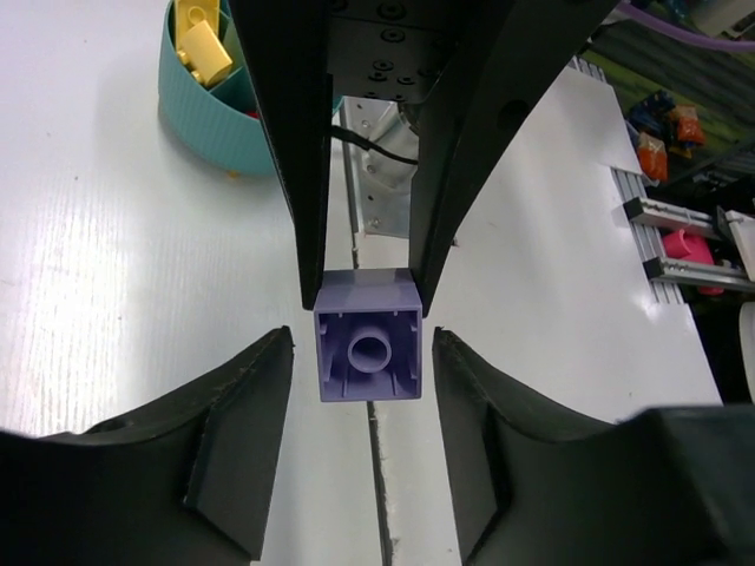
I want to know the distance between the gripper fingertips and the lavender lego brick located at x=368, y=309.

It measures 17 mm.

